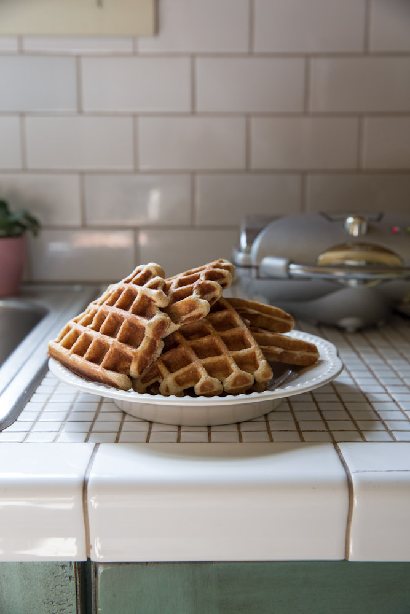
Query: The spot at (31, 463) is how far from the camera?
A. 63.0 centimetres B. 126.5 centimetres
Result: A. 63.0 centimetres
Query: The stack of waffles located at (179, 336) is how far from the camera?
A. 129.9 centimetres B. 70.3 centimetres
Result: B. 70.3 centimetres
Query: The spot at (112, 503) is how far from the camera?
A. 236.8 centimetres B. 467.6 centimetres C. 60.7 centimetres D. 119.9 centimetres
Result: C. 60.7 centimetres
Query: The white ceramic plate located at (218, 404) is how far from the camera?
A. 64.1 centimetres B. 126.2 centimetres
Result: A. 64.1 centimetres
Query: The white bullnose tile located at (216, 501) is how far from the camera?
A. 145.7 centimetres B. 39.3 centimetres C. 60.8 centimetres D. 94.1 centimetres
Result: C. 60.8 centimetres
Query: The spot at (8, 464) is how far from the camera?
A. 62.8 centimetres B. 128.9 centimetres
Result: A. 62.8 centimetres
